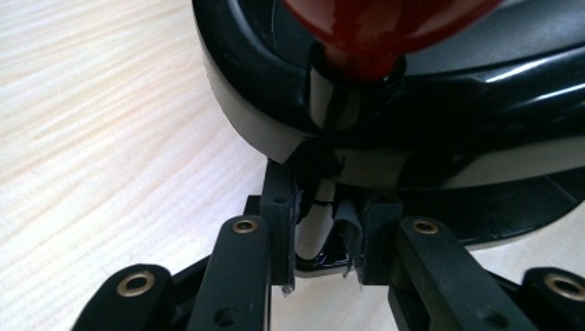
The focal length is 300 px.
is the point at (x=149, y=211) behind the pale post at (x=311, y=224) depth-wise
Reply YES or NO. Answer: YES
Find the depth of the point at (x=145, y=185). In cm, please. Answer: about 16.8 centimetres
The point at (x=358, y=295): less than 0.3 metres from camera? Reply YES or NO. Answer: YES
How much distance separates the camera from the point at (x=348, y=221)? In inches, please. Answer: about 3.2 inches
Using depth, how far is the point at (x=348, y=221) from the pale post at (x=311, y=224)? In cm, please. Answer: about 1.6 centimetres
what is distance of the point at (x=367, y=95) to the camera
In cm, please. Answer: about 5.5 centimetres
